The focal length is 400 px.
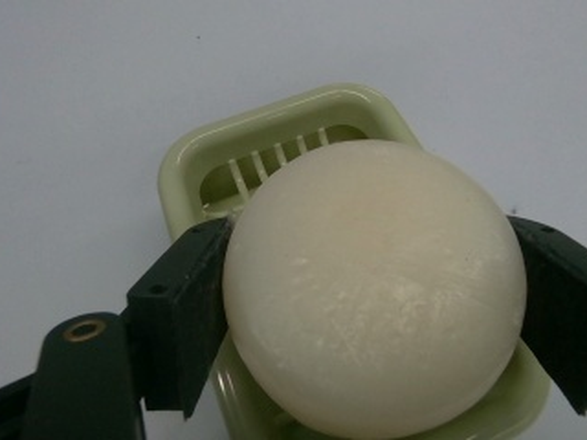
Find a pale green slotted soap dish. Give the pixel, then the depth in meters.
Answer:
(270,149), 0.148 meters

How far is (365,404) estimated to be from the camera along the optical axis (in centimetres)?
6.6

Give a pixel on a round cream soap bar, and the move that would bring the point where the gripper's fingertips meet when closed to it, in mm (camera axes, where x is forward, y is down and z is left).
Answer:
[373,292], offset (-41, 6, 4)

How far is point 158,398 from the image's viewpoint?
71 millimetres

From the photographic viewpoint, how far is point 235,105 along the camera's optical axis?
0.606ft

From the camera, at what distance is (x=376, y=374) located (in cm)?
6.6

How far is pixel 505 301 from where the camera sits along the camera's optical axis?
0.072 metres

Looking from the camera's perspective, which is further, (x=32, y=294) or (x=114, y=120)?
(x=114, y=120)

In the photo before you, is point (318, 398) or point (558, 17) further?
point (558, 17)

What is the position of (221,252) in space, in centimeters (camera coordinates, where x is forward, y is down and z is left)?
(8.7, 0.7, 1.5)

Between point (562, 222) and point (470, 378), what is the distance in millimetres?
112

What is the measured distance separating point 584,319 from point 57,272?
16.7cm

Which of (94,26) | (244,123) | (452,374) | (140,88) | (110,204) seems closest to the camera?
(452,374)

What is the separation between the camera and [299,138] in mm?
149

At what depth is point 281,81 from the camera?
18.9 centimetres

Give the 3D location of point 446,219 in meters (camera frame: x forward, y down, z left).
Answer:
(0.076, 0.000, -0.030)

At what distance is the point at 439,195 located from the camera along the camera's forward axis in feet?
0.259

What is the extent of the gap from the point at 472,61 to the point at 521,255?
0.142m
